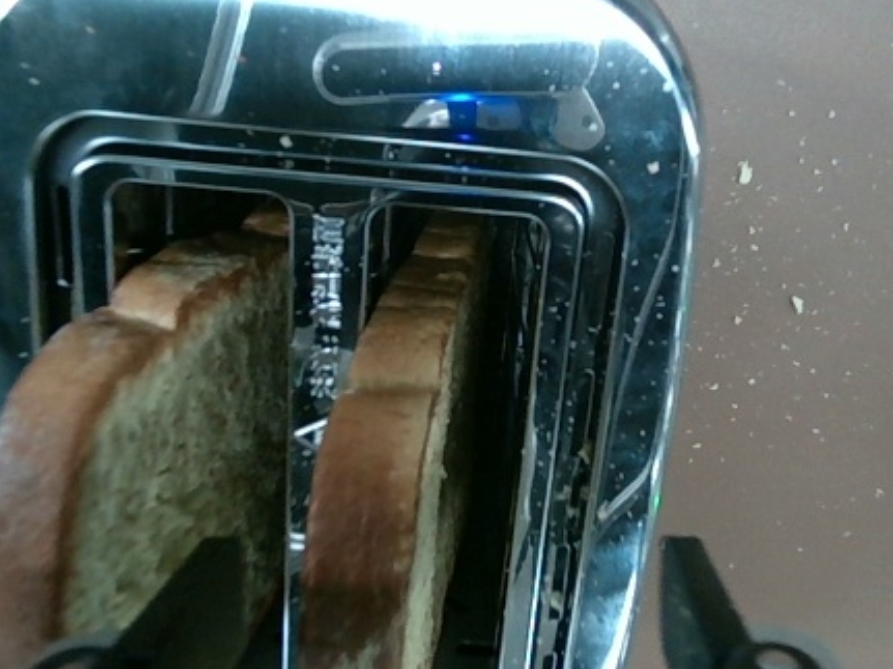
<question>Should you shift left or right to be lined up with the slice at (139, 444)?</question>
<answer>Left</answer>
